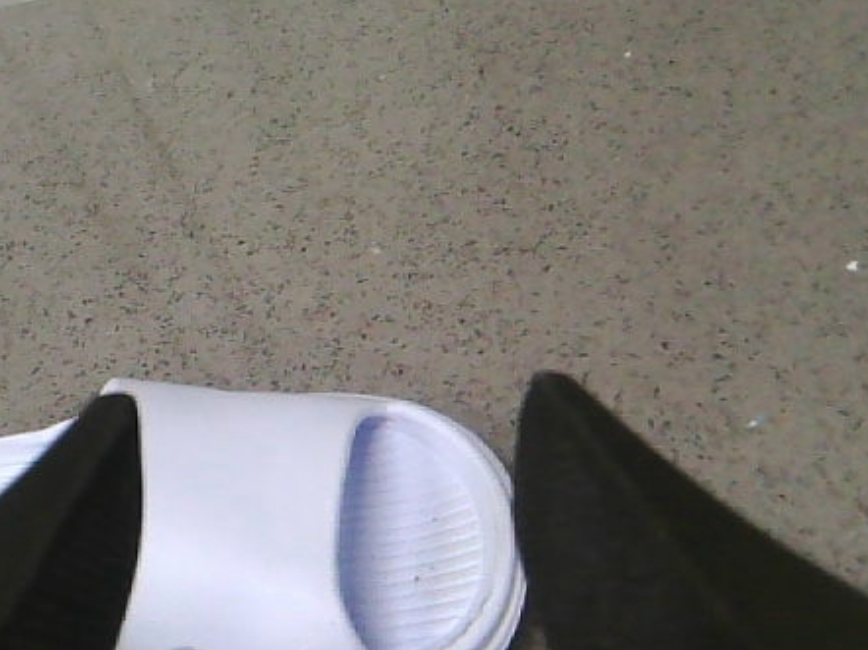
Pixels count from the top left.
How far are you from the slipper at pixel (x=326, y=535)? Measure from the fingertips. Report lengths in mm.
156 millimetres.
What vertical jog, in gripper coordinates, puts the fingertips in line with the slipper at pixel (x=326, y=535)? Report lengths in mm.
Down by 108 millimetres.
